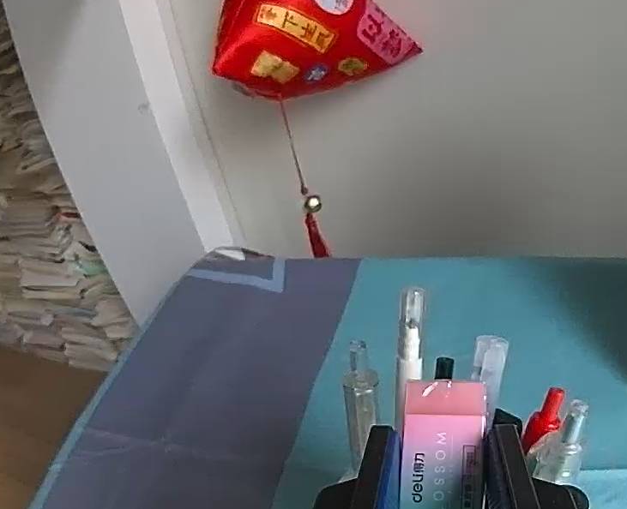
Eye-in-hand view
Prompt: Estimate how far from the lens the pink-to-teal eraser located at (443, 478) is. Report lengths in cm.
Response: 10.8 cm

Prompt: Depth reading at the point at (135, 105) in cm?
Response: 60.5 cm

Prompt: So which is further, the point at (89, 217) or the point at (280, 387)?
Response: The point at (89, 217)

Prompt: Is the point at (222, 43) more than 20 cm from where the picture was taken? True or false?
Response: True

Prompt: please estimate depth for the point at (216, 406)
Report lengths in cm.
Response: 32.8 cm

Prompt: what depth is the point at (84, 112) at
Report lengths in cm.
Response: 64.2 cm

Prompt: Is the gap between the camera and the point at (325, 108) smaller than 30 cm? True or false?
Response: False

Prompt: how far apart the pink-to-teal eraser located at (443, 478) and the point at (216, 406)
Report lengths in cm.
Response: 24.2 cm

